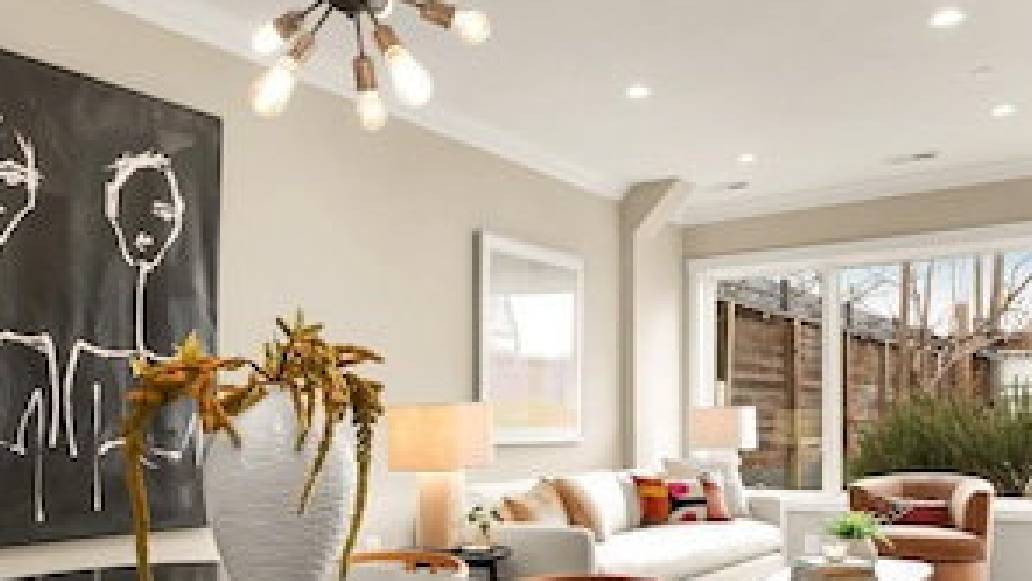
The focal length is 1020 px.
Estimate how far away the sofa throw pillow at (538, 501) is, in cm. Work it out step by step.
Endpoints: (498, 509), (567, 513)
True span ≈ 33.9 cm
Span in the image = √((567 - 498)² + (513 - 509)²) = 69 px
Depth = focal length · true span / span in the image = 1020 · 33.9 / 69 = 501.1 cm
